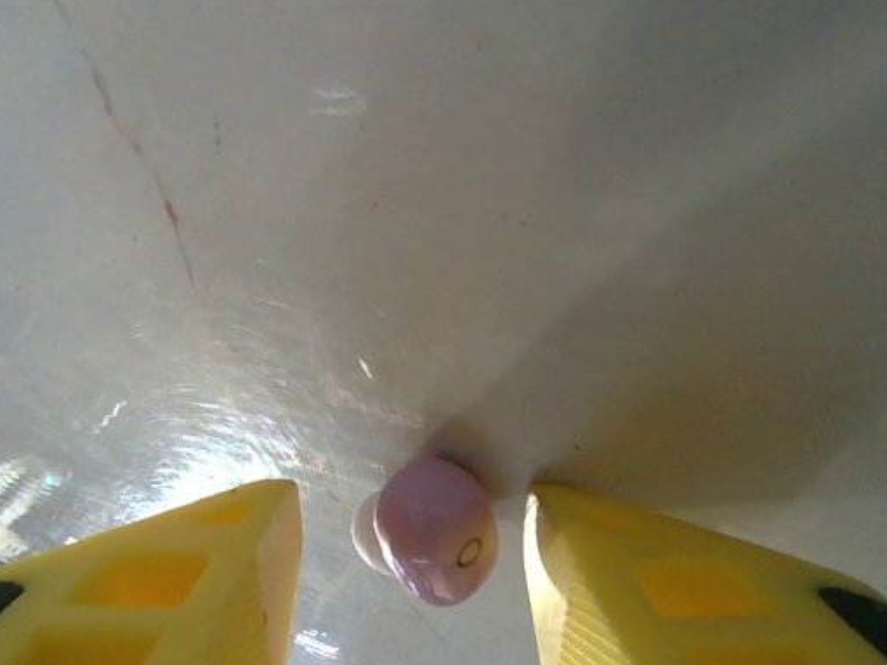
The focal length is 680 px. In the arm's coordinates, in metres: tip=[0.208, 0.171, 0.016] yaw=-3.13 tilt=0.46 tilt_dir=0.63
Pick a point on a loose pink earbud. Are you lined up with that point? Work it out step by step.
Loose pink earbud: pixel (434, 530)
Spot straight below the gripper: (414, 512)
Gap right in the picture ≈ 0.004 m
Gap up in the picture ≈ 0.006 m, ignoring height (the point only appears below the landing spot because of the viewpoint)
Picture right, in the arm's axes = (cos(yaw), sin(yaw)) = (cos(-3.13), sin(-3.13)) = (-1.000, -0.012)
Picture up, in the arm's axes = (-sin(yaw), cos(yaw)) = (0.012, -1.000)
Move = gap right × picture right + gap up × picture up = 0.004 × (-1.000, -0.012) + 0.006 × (0.012, -1.000) = (-0.004, -0.006) m
Goal = tip + move = (0.208, 0.171) + (-0.004, -0.006) = (0.204, 0.165) m
Distance to move = √((-0.004)² + (-0.006)²) = 0.007 m
Lined up (within 0.02 m)? 0.007 < 0.02, so yes
